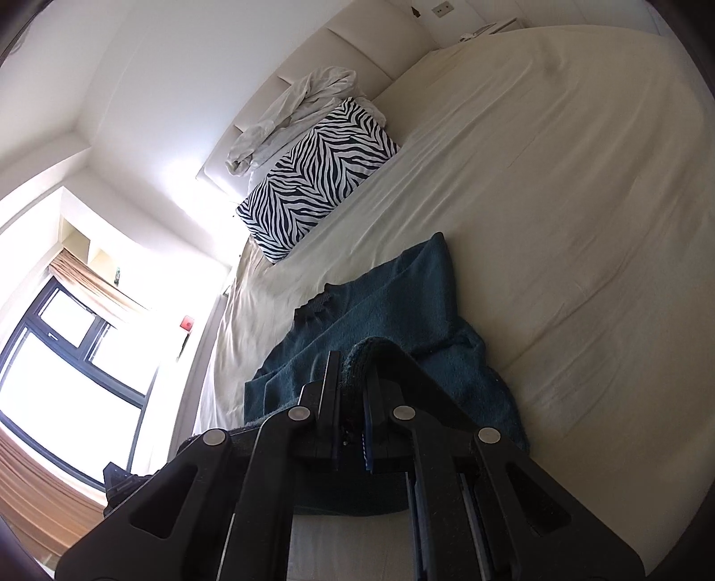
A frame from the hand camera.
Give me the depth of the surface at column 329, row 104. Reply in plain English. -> About 84.3 centimeters.
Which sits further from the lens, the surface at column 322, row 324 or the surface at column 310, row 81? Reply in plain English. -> That would be the surface at column 310, row 81.
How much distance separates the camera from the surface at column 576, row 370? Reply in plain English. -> The camera is 17.5 centimeters from the surface at column 576, row 370.
